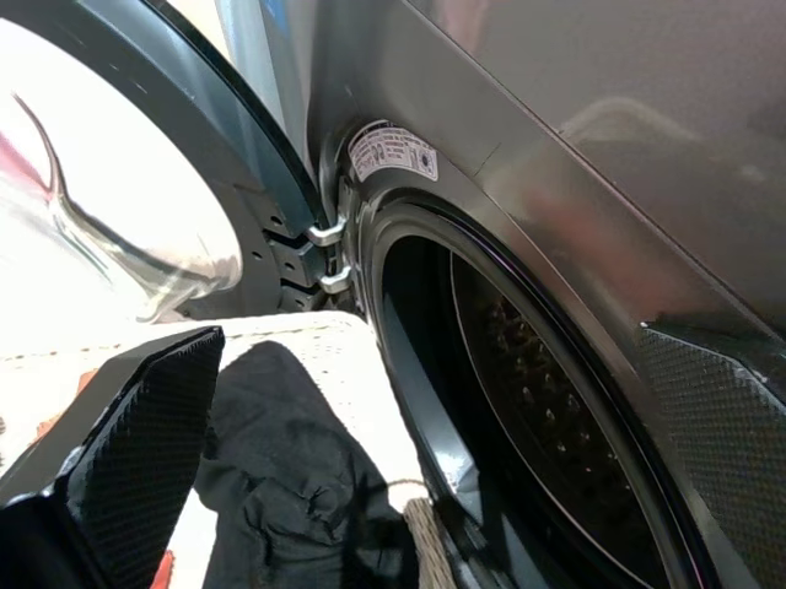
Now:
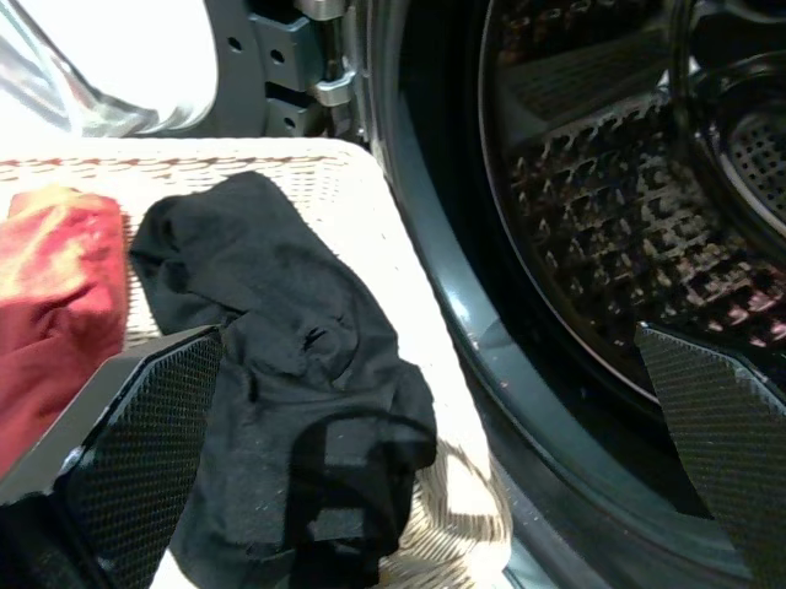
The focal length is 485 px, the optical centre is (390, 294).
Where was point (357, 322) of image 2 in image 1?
[354, 477]
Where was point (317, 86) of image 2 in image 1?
[321, 280]
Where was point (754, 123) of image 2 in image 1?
hidden
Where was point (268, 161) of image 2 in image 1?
[283, 332]
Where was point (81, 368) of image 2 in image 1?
hidden
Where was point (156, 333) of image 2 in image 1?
hidden
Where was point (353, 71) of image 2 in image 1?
[349, 266]
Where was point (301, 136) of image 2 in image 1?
[309, 311]
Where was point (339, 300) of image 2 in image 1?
[338, 460]
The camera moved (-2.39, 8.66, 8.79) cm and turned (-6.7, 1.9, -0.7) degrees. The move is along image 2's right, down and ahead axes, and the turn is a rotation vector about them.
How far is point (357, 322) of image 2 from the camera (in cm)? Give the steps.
Same point in image 1: (354, 477)
Lens distortion: small
With the camera's turn undone = (354, 477) rotated by (6.7, -1.9, 0.7) degrees = (338, 415)
Shift in y = 415 - 322 = 93 px
Pixels from centre = 415 - 294 = 121 px
Depth = (focal length * move down - pixels from centre * move ahead) / shift = (485 * 8.66 - 121 * 8.79) / 93 = (4200.1 - 1063.59) / 93 = 3136.51 / 93 = 33.7 cm
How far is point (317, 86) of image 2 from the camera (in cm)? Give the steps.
Same point in image 1: (321, 280)
Lens distortion: small
With the camera's turn undone = (321, 280) rotated by (6.7, -1.9, 0.7) degrees = (304, 222)
Shift in y = 222 - 86 = 136 px
Pixels from centre = 222 - 294 = -72 px
Depth = (focal length * move down - pixels from centre * move ahead) / shift = (485 * 8.66 - (-72) * 8.79) / 136 = (4200.1 - (-632.88)) / 136 = 4832.98 / 136 = 35.5 cm
